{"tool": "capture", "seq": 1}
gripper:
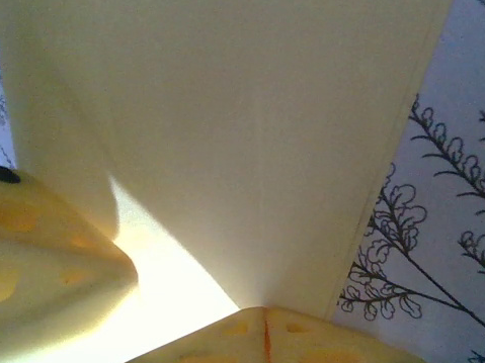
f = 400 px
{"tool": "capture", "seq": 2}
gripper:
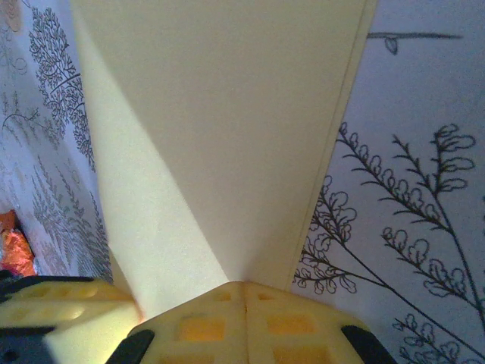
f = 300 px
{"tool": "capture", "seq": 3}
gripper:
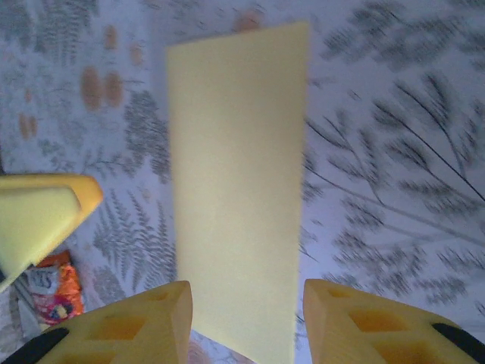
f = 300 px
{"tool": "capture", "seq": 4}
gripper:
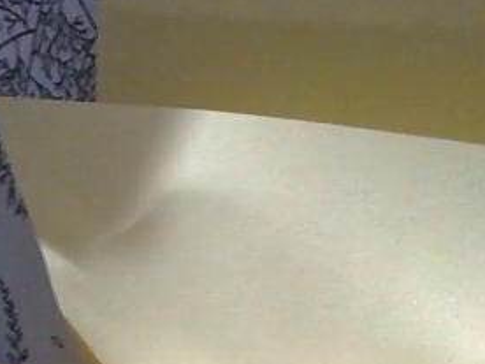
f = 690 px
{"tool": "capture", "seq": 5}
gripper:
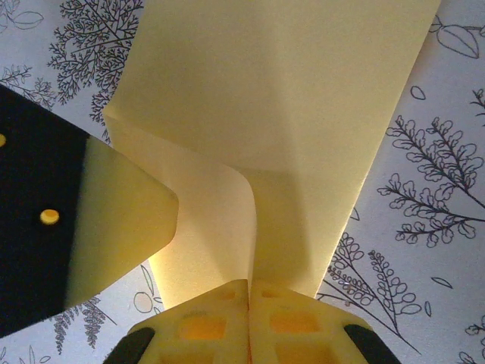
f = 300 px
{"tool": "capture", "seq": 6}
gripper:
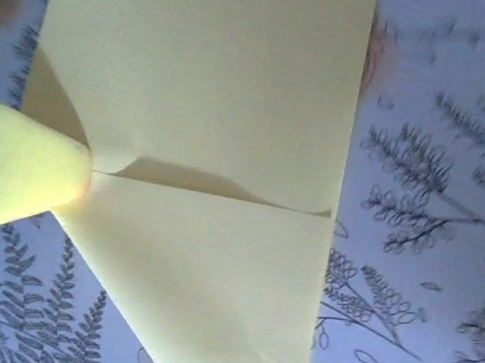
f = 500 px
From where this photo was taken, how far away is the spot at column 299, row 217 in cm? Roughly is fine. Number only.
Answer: 14
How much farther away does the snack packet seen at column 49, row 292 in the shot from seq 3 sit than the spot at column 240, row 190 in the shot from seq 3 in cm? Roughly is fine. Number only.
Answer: 18
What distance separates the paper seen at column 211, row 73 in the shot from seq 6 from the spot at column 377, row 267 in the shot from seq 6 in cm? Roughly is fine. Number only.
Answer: 8
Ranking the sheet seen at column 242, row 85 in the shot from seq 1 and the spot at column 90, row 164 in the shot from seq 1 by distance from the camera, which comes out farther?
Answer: spot at column 90, row 164 in the shot from seq 1
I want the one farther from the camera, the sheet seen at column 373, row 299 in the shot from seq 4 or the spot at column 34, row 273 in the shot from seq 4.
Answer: spot at column 34, row 273 in the shot from seq 4
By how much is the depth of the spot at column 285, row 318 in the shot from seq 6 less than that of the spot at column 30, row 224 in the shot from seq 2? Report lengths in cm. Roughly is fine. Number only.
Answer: 13
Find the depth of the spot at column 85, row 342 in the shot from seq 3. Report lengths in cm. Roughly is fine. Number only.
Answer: 6
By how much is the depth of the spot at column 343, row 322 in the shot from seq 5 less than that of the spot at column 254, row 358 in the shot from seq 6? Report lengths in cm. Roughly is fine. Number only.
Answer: 9
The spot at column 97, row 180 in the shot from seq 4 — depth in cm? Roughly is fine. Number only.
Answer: 10
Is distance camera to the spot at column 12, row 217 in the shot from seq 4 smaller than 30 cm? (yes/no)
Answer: yes
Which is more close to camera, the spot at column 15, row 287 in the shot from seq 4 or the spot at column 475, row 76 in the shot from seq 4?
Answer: spot at column 475, row 76 in the shot from seq 4
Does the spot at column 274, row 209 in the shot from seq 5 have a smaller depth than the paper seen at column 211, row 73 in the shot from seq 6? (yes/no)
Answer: yes
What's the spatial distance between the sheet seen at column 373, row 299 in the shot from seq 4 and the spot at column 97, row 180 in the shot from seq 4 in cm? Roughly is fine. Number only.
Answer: 4
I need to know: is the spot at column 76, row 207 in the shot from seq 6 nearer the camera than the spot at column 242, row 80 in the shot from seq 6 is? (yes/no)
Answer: no
